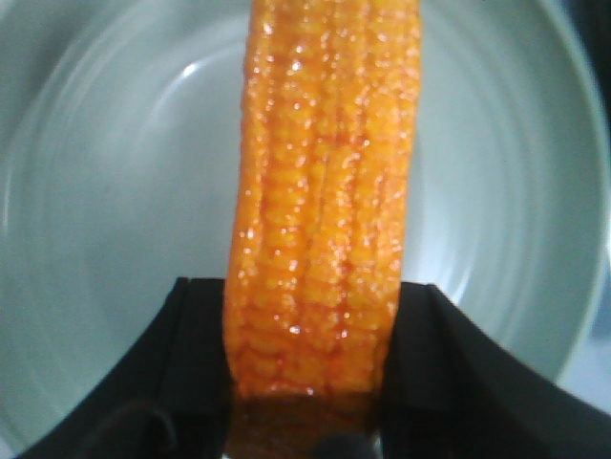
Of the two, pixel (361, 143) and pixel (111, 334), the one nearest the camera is pixel (361, 143).
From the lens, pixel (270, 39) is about 9.2 cm away.
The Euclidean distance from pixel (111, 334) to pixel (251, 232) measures 9.4 cm.
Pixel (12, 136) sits 14.5 cm from the camera.
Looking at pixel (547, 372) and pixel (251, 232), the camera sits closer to pixel (251, 232).
